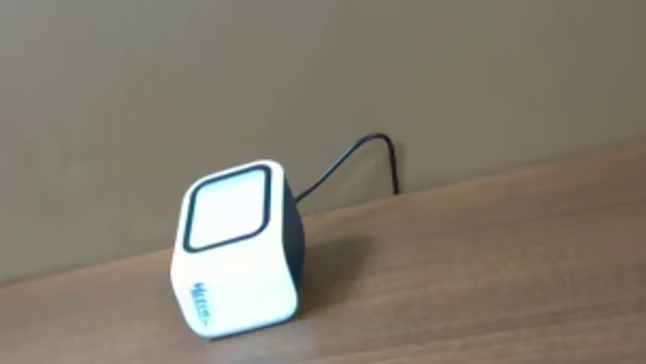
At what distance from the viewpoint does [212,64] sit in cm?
63.6

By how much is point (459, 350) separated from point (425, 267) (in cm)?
10.6

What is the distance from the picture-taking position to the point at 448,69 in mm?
592

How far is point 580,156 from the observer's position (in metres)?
0.582

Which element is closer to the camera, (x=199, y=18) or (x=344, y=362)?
(x=344, y=362)

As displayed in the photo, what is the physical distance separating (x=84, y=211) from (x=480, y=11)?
1.462 feet

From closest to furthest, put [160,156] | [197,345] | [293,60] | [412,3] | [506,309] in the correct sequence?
[506,309] → [197,345] → [412,3] → [293,60] → [160,156]

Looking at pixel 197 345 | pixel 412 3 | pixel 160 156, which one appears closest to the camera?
pixel 197 345

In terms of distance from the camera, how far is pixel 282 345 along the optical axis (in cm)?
47.5

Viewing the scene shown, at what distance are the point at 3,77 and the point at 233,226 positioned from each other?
0.326 meters

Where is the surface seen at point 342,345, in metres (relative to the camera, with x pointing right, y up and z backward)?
(0.013, -0.108, -0.451)

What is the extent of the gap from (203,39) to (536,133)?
30.5 cm

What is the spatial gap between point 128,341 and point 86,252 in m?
0.220

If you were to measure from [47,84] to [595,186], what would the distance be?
50.8 centimetres

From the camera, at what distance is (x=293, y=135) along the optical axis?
647 millimetres

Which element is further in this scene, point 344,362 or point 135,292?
point 135,292

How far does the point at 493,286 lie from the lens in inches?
17.79

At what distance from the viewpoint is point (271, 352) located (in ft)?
1.559

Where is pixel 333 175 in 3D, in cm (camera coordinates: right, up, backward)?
(1.1, 0.5, -65.5)

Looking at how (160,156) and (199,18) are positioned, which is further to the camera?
(160,156)

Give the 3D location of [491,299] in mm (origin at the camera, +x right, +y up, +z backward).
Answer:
(109, -76, -440)

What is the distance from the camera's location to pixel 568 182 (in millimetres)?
550

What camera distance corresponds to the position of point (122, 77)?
659 millimetres
